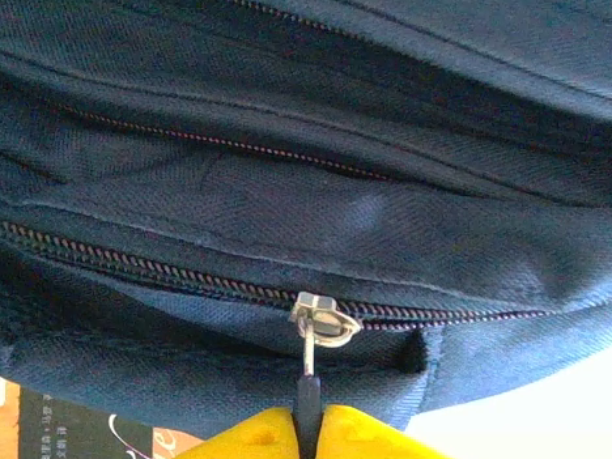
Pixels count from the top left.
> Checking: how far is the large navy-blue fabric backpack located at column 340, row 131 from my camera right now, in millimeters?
119
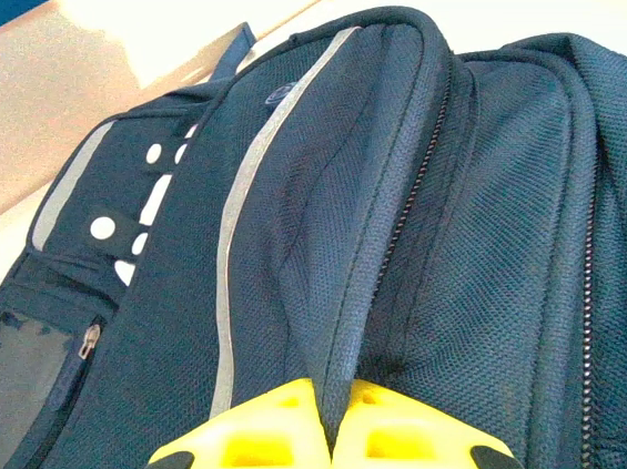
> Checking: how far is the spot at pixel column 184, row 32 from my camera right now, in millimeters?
453
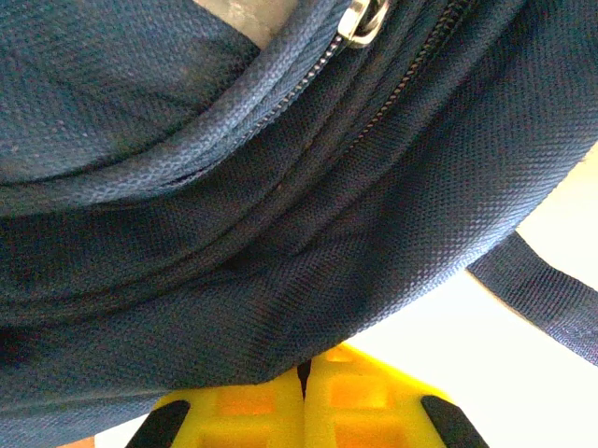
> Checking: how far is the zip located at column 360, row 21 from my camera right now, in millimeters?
67
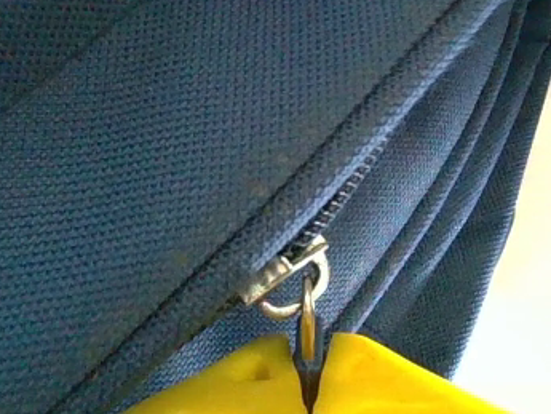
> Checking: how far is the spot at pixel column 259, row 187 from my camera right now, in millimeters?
86
